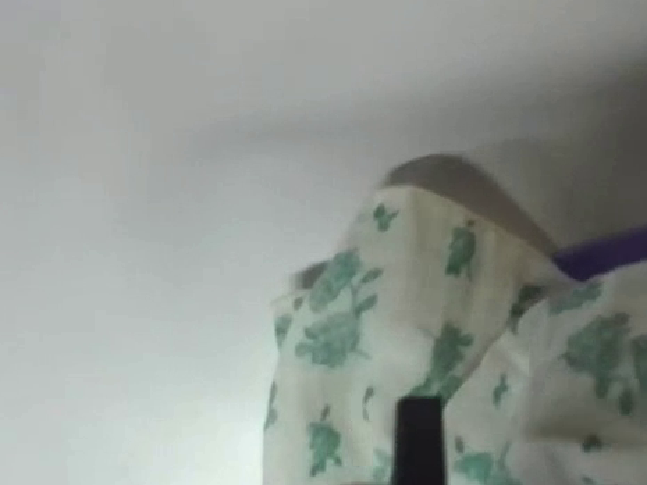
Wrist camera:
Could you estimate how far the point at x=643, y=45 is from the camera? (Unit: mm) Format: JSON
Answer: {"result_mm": 228}
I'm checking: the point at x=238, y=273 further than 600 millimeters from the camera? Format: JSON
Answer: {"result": false}
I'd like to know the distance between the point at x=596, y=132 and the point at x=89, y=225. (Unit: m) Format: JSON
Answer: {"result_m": 0.125}
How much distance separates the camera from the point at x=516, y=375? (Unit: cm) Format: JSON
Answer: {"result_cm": 20.0}
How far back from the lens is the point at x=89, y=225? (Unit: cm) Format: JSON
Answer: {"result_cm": 26.1}
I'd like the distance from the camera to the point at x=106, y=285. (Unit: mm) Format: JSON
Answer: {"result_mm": 261}
